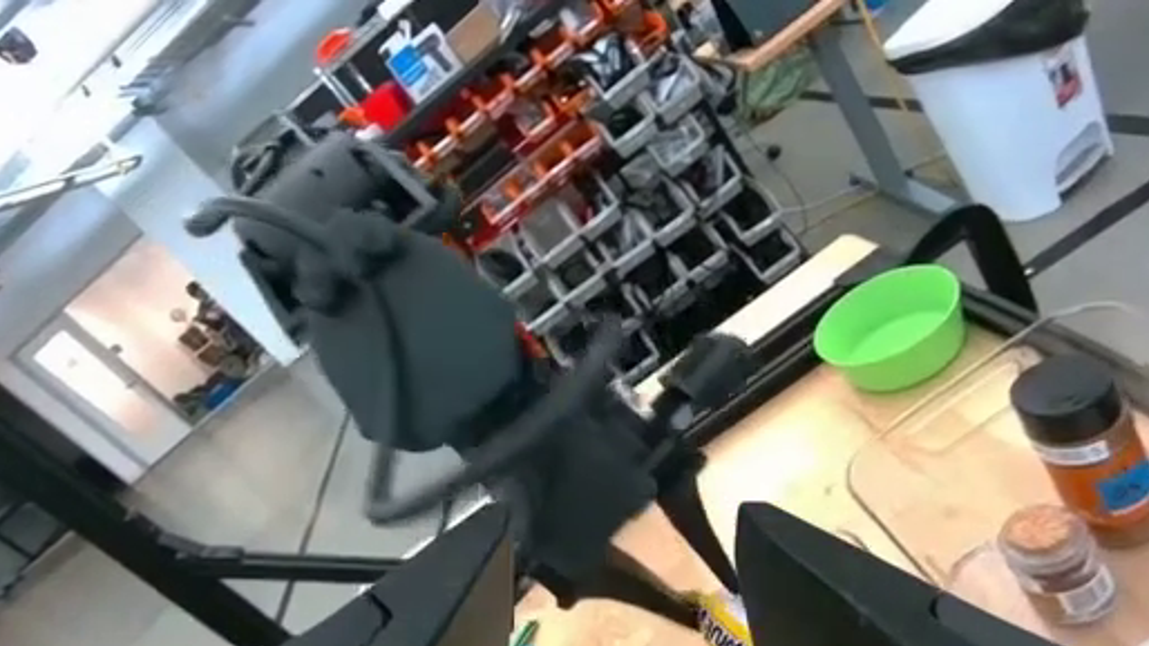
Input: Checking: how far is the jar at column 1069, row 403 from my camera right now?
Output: Its depth is about 35.2 cm.
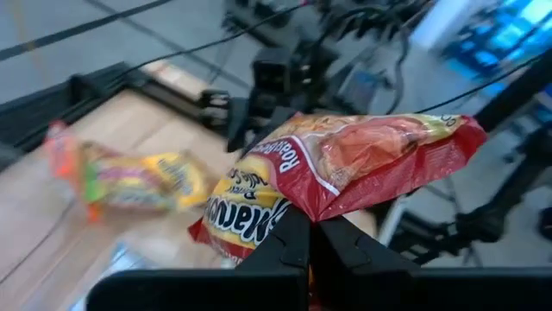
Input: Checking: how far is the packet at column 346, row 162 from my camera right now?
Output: Its depth is about 9.9 cm.
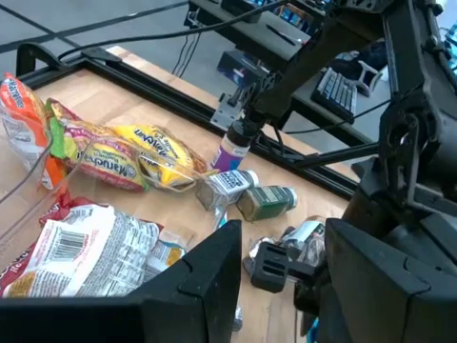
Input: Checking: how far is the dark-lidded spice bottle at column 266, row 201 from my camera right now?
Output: Its depth is about 50.7 cm.
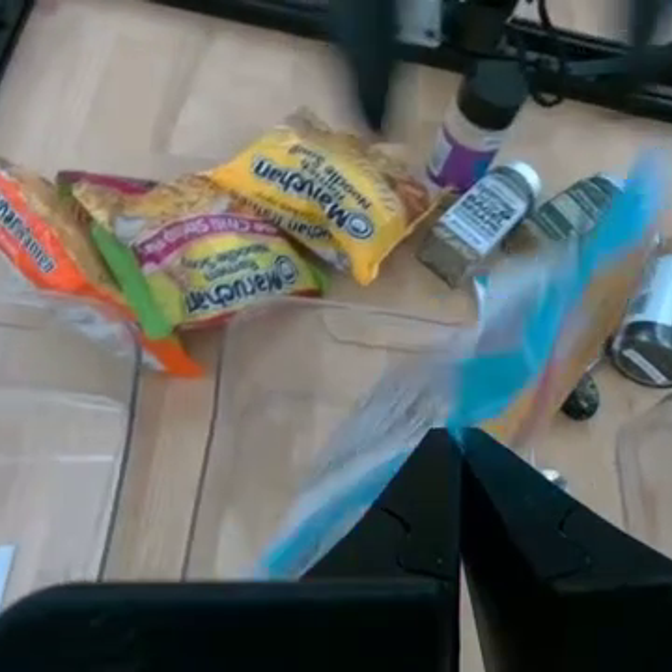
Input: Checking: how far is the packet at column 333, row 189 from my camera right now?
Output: Its depth is about 39.7 cm.
